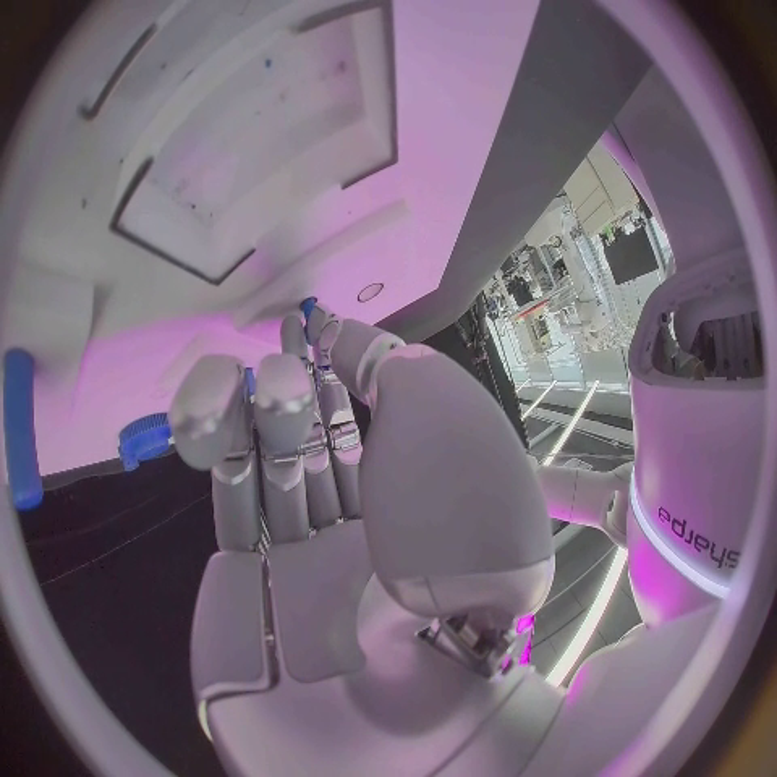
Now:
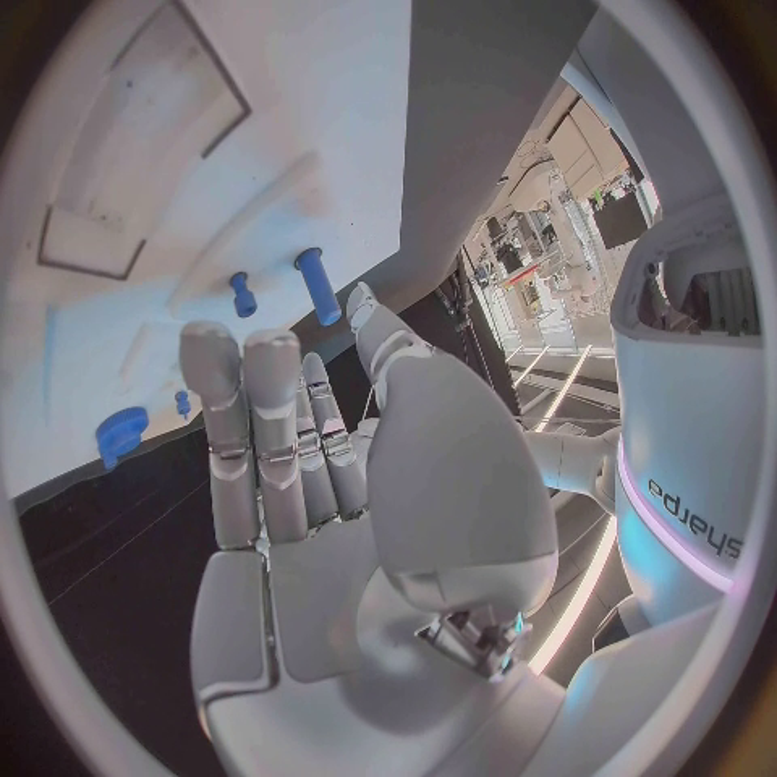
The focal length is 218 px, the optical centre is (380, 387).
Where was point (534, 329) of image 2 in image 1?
[543, 363]
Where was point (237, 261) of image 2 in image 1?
[312, 285]
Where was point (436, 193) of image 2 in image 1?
[480, 241]
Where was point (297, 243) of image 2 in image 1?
[366, 277]
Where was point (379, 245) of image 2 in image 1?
[424, 283]
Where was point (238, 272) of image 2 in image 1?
[311, 297]
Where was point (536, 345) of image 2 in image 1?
[544, 379]
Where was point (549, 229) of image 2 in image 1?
[560, 263]
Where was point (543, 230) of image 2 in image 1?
[553, 265]
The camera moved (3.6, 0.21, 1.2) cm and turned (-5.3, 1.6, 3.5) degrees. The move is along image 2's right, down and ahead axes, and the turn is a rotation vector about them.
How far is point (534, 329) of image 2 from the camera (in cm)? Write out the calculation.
Same point in image 1: (543, 363)
Lens distortion: too large to triangulate
Depth by eye: about 338.2 cm
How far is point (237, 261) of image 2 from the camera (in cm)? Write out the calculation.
Same point in image 1: (312, 285)
Lens distortion: too large to triangulate
Depth by eye: about 10.0 cm
